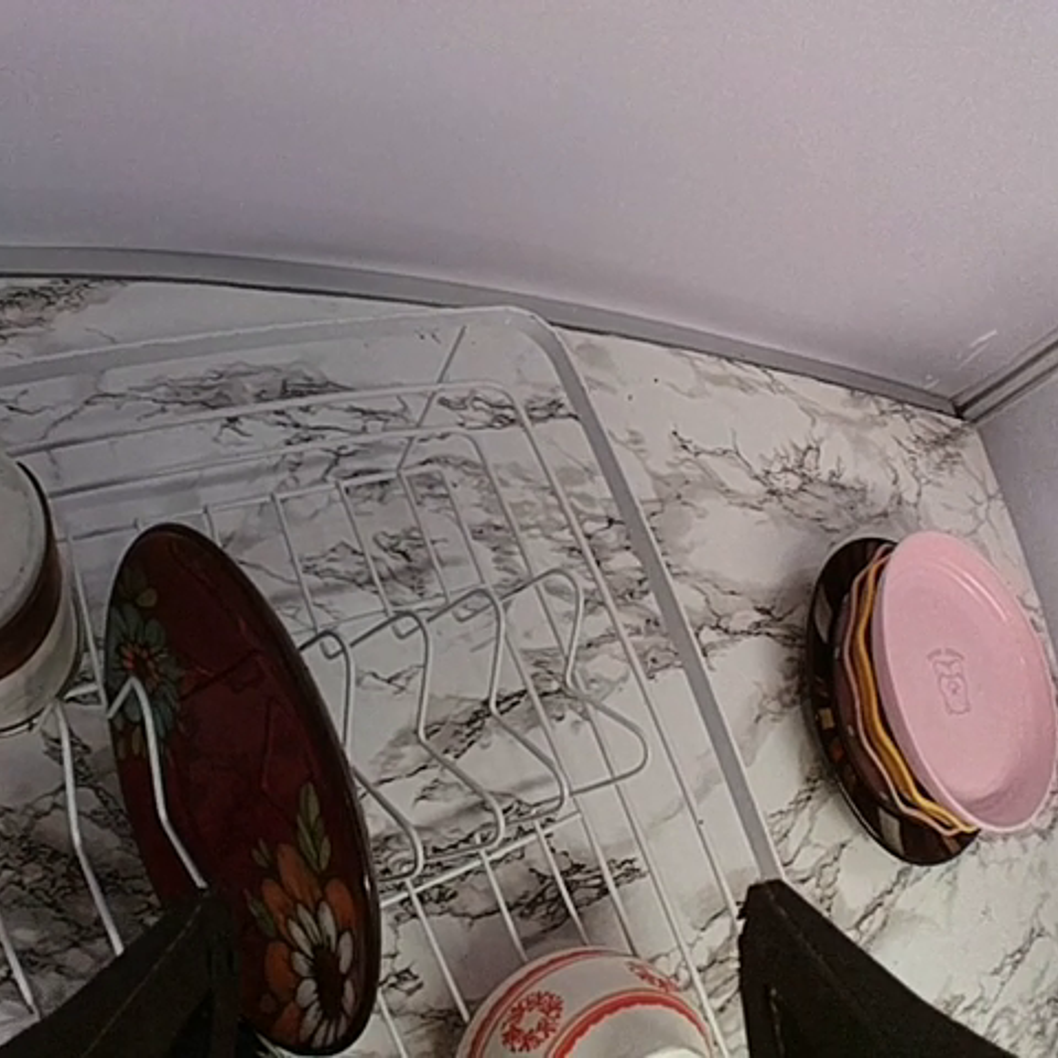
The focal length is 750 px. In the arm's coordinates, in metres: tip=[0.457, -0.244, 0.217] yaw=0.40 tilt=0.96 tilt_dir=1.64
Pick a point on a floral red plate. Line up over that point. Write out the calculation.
Floral red plate: at (263, 810)
Going straight down, the gripper lands at: (354, 914)
Gap right in the picture: about -0.020 m
Gap up in the picture: about 0.025 m
Picture right, in the arm's axes = (cos(yaw), sin(yaw)) = (cos(0.40), sin(0.40)) = (0.921, 0.389)
Picture up, in the arm's axes = (-sin(yaw), cos(yaw)) = (-0.389, 0.921)
Move = gap right * picture right + gap up * picture up = -0.020 * (0.921, 0.389) + 0.025 * (-0.389, 0.921) = (-0.028, 0.015) m
Goal = tip + move = (0.457, -0.244) + (-0.028, 0.015) = (0.429, -0.229) m
Distance to move = sqrt((-0.028)^2 + 0.015^2) = 0.032 m
Lined up to begin with (within 0.02 m)? 0.032 >= 0.02, so no
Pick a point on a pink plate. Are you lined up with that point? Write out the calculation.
Pink plate: at (959, 655)
Going straight down, the gripper lands at: (354, 914)
Gap right in the picture: about 0.405 m
Gap up in the picture: about 0.124 m
Picture right, in the arm's axes = (cos(yaw), sin(yaw)) = (cos(0.40), sin(0.40)) = (0.921, 0.389)
Picture up, in the arm's axes = (-sin(yaw), cos(yaw)) = (-0.389, 0.921)
Move = gap right * picture right + gap up * picture up = 0.405 * (0.921, 0.389) + 0.124 * (-0.389, 0.921) = (0.325, 0.272) m
Goal = tip + move = (0.457, -0.244) + (0.325, 0.272) = (0.782, 0.028) m
Distance to move = sqrt(0.325^2 + 0.272^2) = 0.424 m
Lined up (within 0.02 m)? 0.424 >= 0.02, so no
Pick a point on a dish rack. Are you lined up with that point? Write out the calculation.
Dish rack: at (411, 479)
Going straight down, the gripper lands at: (354, 914)
Gap right in the picture: about 0.050 m
Gap up in the picture: about 0.198 m
Picture right, in the arm's axes = (cos(yaw), sin(yaw)) = (cos(0.40), sin(0.40)) = (0.921, 0.389)
Picture up, in the arm's axes = (-sin(yaw), cos(yaw)) = (-0.389, 0.921)
Move = gap right * picture right + gap up * picture up = 0.050 * (0.921, 0.389) + 0.198 * (-0.389, 0.921) = (-0.031, 0.202) m
Goal = tip + move = (0.457, -0.244) + (-0.031, 0.202) = (0.426, -0.042) m
Distance to move = sqrt((-0.031)^2 + 0.202^2) = 0.204 m
Lined up (within 0.02 m)? 0.204 >= 0.02, so no
